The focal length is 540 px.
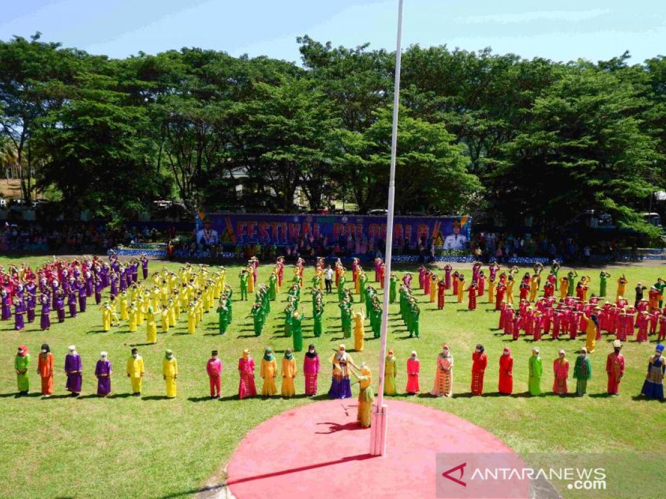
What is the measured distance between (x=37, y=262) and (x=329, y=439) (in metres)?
26.1

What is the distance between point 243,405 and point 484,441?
5184mm

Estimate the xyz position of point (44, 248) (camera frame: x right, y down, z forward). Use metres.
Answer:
(-18.25, -0.06, 34.10)

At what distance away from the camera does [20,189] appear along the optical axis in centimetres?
6640

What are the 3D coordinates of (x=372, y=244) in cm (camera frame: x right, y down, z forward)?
(240, -28, 3277)

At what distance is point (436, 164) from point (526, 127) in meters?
8.56

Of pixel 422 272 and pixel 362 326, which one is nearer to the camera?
pixel 362 326

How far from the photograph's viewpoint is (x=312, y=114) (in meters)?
34.5

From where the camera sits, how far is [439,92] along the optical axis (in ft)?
129

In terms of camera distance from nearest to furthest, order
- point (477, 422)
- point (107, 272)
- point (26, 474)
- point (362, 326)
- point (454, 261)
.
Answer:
point (26, 474) < point (477, 422) < point (362, 326) < point (107, 272) < point (454, 261)

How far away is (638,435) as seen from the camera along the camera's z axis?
10.9 m

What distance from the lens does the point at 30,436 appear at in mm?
10460

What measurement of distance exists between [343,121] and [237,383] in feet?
95.5

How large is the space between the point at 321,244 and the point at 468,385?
20.3 metres

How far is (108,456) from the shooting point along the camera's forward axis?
975cm

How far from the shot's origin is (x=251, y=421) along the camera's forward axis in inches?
443

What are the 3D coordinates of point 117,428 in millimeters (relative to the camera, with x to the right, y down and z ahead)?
(-4360, 3609, 10903)

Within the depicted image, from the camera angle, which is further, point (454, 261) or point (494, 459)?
point (454, 261)

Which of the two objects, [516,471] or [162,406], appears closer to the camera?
[516,471]

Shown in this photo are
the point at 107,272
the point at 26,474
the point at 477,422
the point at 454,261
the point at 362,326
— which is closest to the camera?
the point at 26,474

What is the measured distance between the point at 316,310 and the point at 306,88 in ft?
73.5

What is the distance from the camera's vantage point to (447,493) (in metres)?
8.77

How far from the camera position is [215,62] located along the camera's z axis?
39841 millimetres
